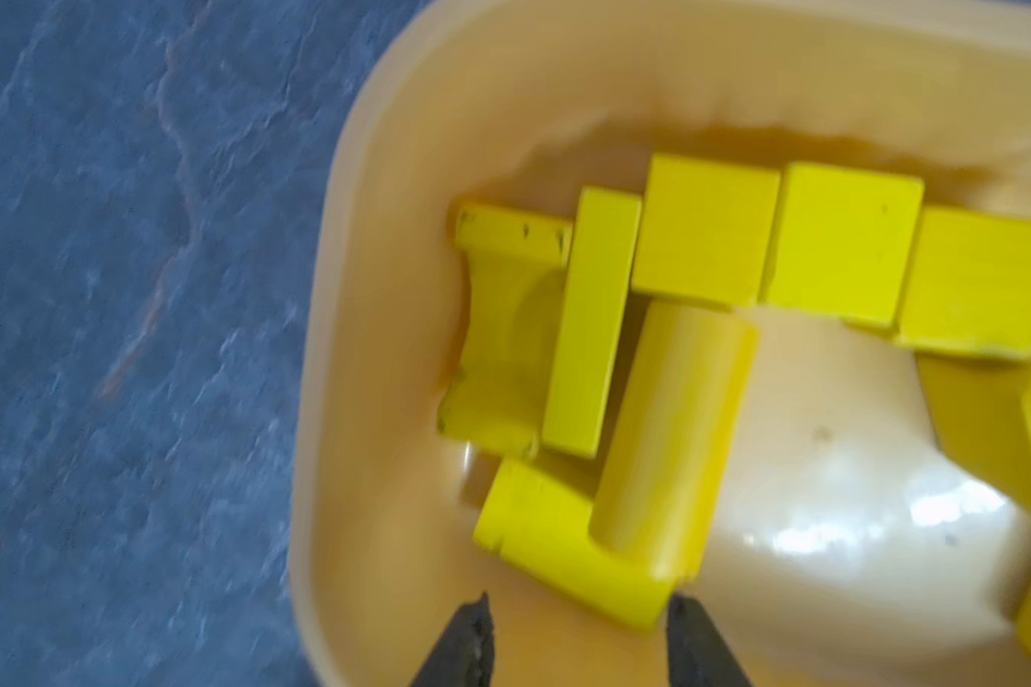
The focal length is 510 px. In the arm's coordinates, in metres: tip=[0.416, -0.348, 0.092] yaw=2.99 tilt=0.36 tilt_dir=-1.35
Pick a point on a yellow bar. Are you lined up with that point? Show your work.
Yellow bar: pixel (608, 213)
Spot straight below the gripper: (586, 533)
Error right in the image ~ 0.005 m
Error up in the image ~ 0.076 m
Image right, in the arm's axes = (cos(yaw), sin(yaw)) = (cos(2.99), sin(2.99)) = (-0.989, 0.151)
Image up, in the arm's axes = (-sin(yaw), cos(yaw)) = (-0.151, -0.989)
Move = error right * image right + error up * image up = 0.005 * (-0.989, 0.151) + 0.076 * (-0.151, -0.989) = (-0.016, -0.074) m
Goal = tip + move = (0.416, -0.348) + (-0.016, -0.074) = (0.400, -0.422) m
Length of the move = sqrt((-0.016)**2 + (-0.074)**2) = 0.076 m
Lined up (within 0.02 m)? 0.076 >= 0.02, so no
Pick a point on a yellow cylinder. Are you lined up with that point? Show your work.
Yellow cylinder: pixel (653, 510)
Spot straight below the gripper: (586, 533)
Error right in the image ~ 0.017 m
Error up in the image ~ 0.009 m
Image right, in the arm's axes = (cos(yaw), sin(yaw)) = (cos(2.99), sin(2.99)) = (-0.989, 0.151)
Image up, in the arm's axes = (-sin(yaw), cos(yaw)) = (-0.151, -0.989)
Move = error right * image right + error up * image up = 0.017 * (-0.989, 0.151) + 0.009 * (-0.151, -0.989) = (-0.018, -0.006) m
Goal = tip + move = (0.416, -0.348) + (-0.018, -0.006) = (0.398, -0.354) m
Length of the move = sqrt((-0.018)**2 + (-0.006)**2) = 0.019 m
Lined up (within 0.02 m)? 0.019 < 0.02, so yes
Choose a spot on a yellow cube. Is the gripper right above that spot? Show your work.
Yellow cube: pixel (708, 210)
Spot straight below the gripper: (586, 533)
Error right in the image ~ 0.028 m
Error up in the image ~ 0.076 m
Image right, in the arm's axes = (cos(yaw), sin(yaw)) = (cos(2.99), sin(2.99)) = (-0.989, 0.151)
Image up, in the arm's axes = (-sin(yaw), cos(yaw)) = (-0.151, -0.989)
Move = error right * image right + error up * image up = 0.028 * (-0.989, 0.151) + 0.076 * (-0.151, -0.989) = (-0.039, -0.071) m
Goal = tip + move = (0.416, -0.348) + (-0.039, -0.071) = (0.377, -0.419) m
Length of the move = sqrt((-0.039)**2 + (-0.071)**2) = 0.081 m
Lined up (within 0.02 m)? 0.081 >= 0.02, so no
